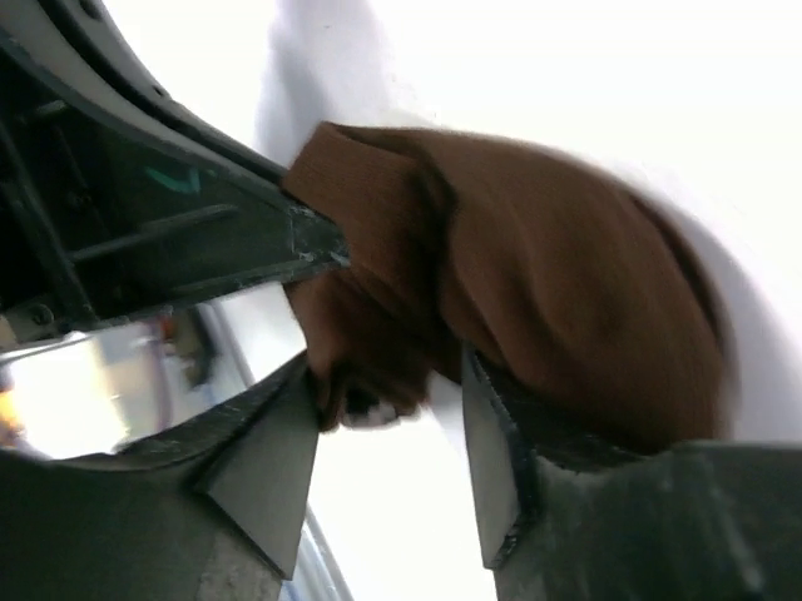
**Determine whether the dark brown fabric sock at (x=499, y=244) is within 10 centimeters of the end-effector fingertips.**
Yes

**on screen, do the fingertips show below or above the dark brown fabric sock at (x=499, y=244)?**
Below

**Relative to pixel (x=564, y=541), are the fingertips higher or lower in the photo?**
Higher

